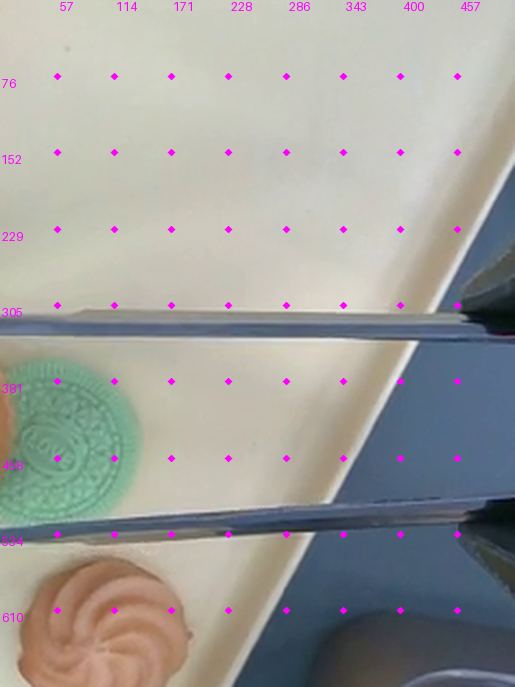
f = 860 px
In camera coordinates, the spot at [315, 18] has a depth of 10 inches.
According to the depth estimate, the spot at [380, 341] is 10 inches from the camera.
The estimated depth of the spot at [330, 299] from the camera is 10 inches.
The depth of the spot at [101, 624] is 8 inches.
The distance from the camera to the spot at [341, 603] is 9 inches.
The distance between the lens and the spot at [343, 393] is 9 inches.
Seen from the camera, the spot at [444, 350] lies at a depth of 10 inches.
